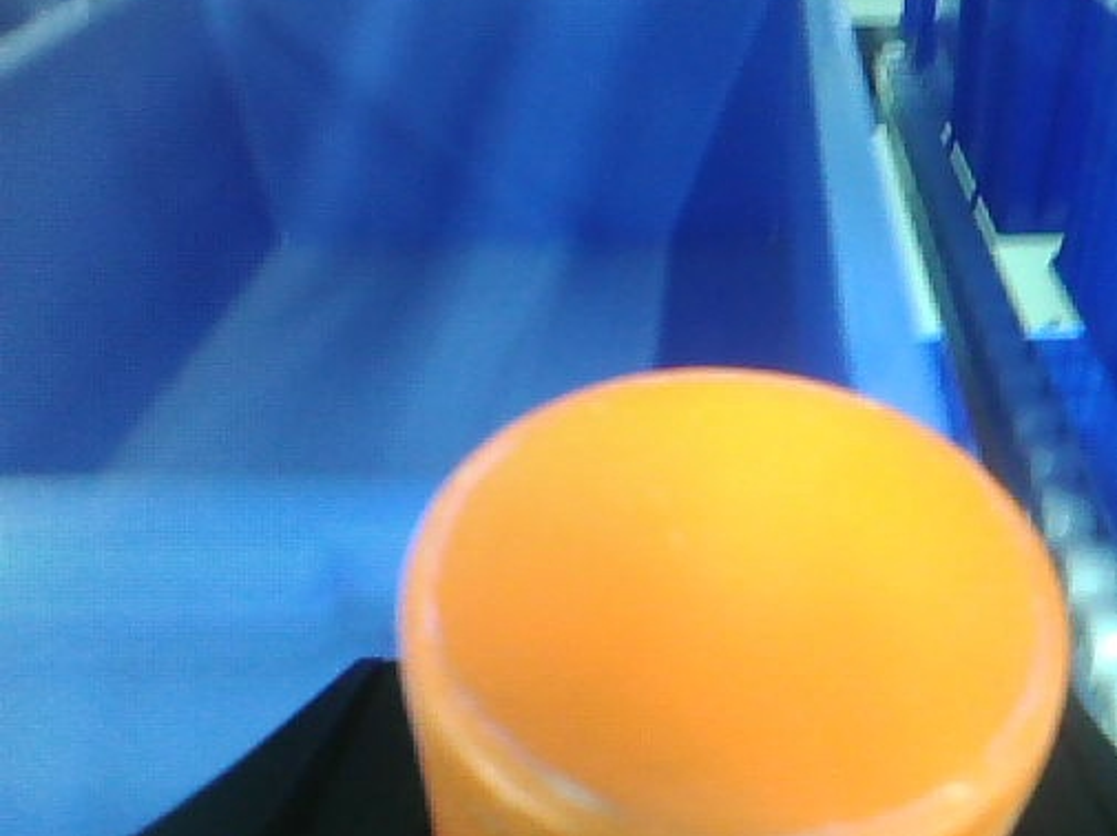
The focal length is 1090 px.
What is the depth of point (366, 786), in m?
0.09
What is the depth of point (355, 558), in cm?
19.6
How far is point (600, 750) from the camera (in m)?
0.07
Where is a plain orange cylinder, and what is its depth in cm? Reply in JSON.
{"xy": [735, 629], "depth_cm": 7.5}
